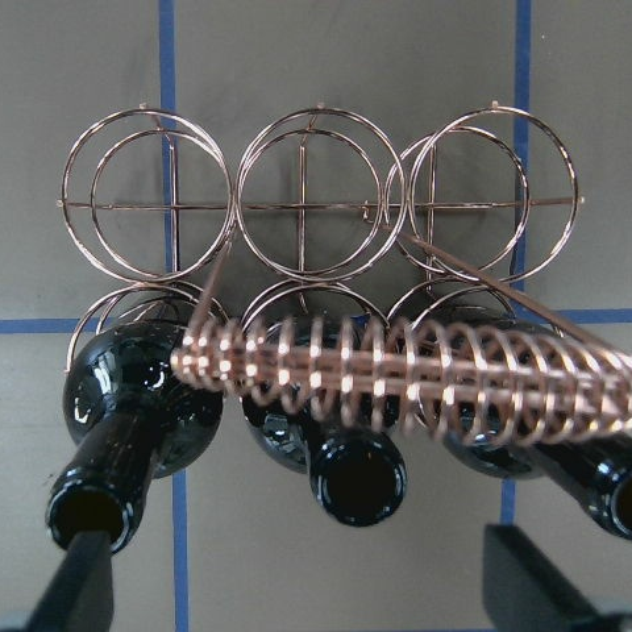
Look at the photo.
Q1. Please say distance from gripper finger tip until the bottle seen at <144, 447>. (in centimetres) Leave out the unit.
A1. 6.7

